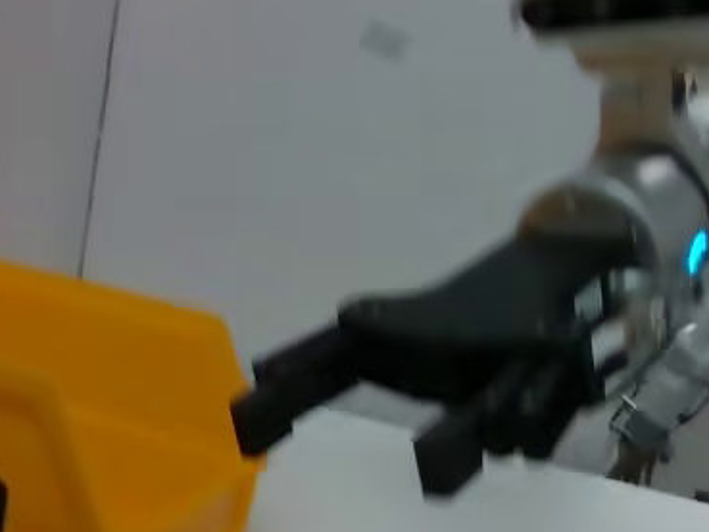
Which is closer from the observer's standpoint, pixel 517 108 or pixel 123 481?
pixel 123 481

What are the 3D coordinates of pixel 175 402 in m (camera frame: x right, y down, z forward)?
(-0.080, 0.061, 0.518)

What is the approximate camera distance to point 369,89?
2.624ft

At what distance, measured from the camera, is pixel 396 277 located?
816 millimetres

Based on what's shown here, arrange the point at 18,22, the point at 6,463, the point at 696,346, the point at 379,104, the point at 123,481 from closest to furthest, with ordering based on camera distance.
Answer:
1. the point at 6,463
2. the point at 123,481
3. the point at 18,22
4. the point at 379,104
5. the point at 696,346

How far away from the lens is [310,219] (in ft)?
2.693

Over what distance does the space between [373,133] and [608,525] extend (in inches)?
11.77

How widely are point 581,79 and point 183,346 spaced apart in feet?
1.232

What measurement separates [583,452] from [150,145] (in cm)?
37.1

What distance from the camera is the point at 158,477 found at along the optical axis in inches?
20.35

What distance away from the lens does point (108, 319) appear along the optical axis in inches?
20.59

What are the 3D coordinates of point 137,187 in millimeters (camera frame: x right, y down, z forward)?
(-157, -57, 841)

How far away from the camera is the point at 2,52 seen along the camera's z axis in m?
0.701

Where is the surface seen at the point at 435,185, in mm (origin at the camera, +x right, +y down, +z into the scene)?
(55, -55, 802)

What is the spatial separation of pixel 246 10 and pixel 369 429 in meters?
0.299

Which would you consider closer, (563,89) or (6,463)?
(6,463)

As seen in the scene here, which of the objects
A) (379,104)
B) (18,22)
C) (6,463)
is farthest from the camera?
(379,104)

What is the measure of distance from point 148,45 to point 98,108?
0.058 metres

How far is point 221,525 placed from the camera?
489mm

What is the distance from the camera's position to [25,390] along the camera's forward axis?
39.3 centimetres

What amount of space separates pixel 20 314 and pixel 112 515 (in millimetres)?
103

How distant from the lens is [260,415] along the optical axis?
0.399 metres

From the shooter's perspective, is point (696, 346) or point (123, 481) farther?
point (696, 346)
